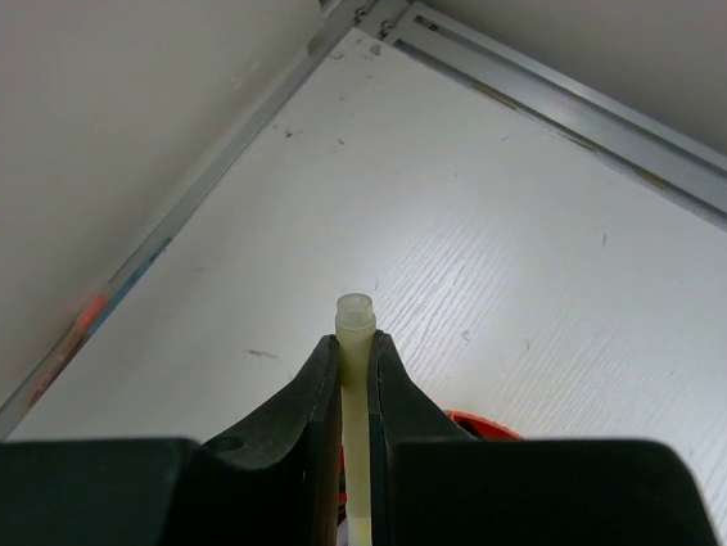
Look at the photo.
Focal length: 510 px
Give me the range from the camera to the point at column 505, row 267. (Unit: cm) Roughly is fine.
36 cm.
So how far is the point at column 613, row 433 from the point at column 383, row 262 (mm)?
191 mm.
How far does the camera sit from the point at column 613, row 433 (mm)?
315 mm.
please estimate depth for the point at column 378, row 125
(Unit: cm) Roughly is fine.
41 cm.
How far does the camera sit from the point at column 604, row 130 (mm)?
389 mm.
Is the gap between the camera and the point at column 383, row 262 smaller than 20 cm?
No.
